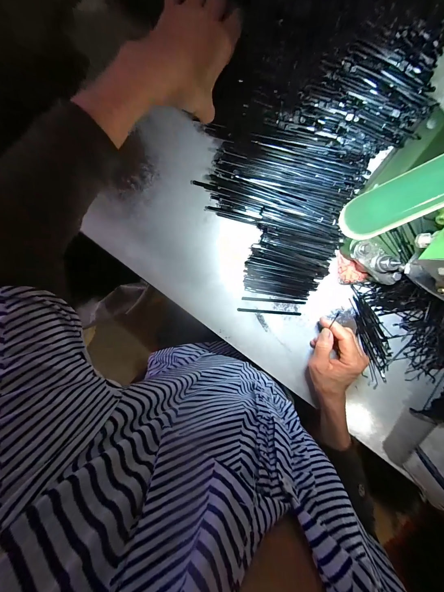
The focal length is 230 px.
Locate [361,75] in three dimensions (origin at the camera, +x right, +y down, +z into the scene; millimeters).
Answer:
(170, -269, 278)

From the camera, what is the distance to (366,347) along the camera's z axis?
37.6 centimetres

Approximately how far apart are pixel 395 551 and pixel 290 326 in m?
1.03

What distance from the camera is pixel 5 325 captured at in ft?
0.48

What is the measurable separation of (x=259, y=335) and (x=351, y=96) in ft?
1.09

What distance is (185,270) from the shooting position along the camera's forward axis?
13.42 inches

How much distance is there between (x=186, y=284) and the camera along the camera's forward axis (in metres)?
0.34

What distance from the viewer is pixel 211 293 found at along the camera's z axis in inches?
13.77

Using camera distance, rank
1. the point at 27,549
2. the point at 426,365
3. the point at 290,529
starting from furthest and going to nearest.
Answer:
1. the point at 426,365
2. the point at 290,529
3. the point at 27,549

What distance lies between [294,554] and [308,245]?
0.31 metres

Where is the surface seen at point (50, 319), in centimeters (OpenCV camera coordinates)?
(-13.1, 1.8, 17.4)

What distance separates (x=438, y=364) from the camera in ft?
1.27

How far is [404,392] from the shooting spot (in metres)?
0.40

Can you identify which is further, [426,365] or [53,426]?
[426,365]

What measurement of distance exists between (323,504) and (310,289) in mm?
250

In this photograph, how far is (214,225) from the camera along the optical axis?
335 mm

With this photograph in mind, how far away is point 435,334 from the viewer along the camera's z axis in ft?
1.21

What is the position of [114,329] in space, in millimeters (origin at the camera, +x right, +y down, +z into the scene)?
(-359, 112, 762)

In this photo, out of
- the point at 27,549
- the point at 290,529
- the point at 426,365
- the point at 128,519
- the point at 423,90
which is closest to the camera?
the point at 27,549

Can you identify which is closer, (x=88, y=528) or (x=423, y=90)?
(x=88, y=528)

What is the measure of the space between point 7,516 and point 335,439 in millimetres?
376

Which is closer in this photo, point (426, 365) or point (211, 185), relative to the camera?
point (211, 185)

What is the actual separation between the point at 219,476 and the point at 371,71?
0.46 metres
